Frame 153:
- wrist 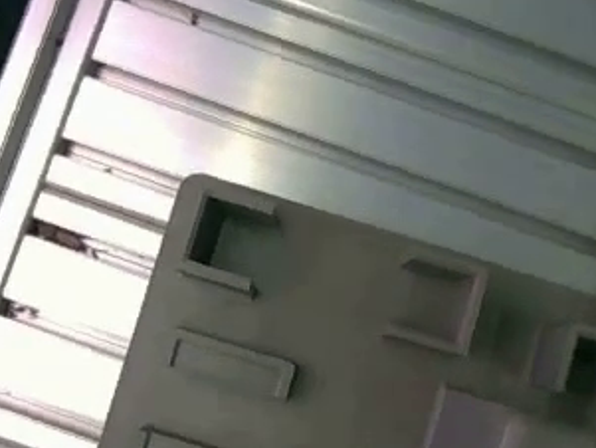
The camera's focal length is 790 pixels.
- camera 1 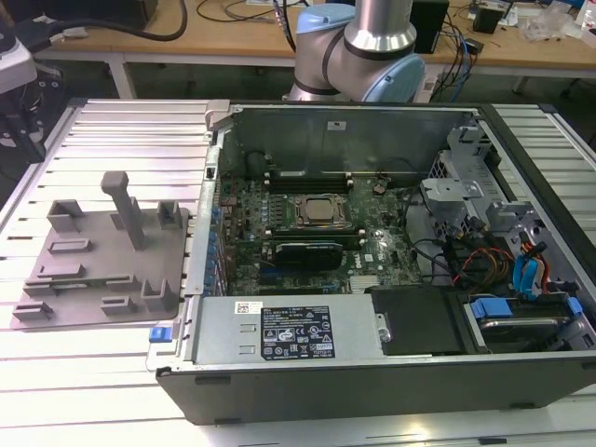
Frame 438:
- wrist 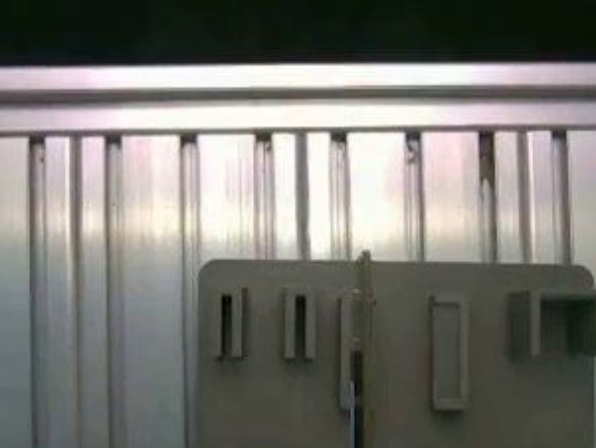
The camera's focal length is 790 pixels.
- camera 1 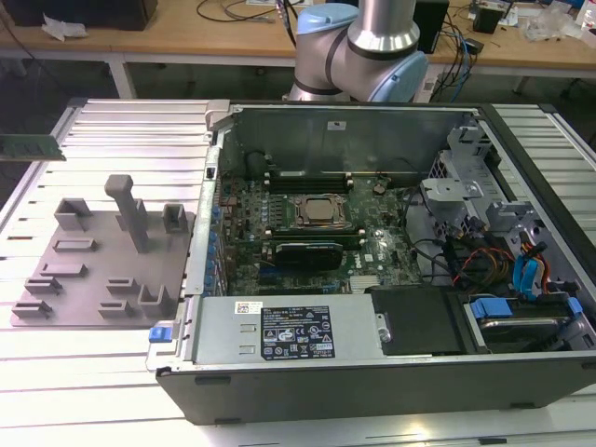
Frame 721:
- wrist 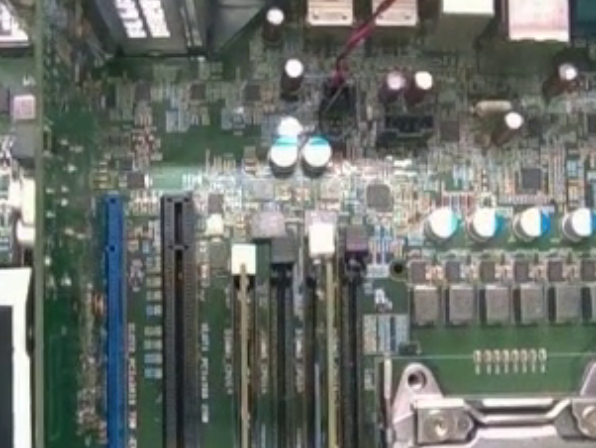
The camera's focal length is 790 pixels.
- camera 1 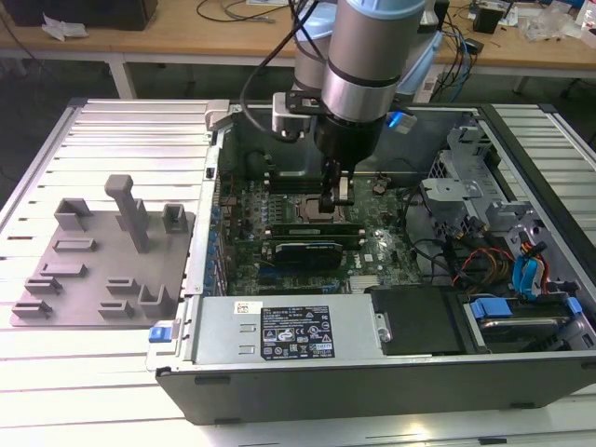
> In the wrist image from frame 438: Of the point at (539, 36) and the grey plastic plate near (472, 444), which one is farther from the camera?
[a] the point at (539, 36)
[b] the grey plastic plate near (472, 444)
a
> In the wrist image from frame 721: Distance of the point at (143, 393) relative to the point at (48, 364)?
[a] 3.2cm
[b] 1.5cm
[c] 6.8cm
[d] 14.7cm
c
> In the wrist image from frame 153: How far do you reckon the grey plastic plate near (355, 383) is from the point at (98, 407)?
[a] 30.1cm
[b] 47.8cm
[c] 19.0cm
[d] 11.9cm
d
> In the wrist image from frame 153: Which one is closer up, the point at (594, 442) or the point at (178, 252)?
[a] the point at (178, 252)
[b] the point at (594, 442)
b
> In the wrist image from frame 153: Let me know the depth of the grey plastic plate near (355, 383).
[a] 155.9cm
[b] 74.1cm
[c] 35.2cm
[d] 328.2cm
c
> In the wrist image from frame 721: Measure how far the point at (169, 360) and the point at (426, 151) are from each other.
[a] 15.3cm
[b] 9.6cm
b
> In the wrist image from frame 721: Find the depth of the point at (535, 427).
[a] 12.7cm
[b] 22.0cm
b
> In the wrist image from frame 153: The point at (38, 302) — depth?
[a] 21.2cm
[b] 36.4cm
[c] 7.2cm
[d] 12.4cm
b
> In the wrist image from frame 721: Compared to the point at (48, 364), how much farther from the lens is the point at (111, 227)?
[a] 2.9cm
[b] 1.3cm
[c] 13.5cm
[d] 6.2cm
d
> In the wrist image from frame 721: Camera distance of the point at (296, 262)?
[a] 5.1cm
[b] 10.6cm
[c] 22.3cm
c
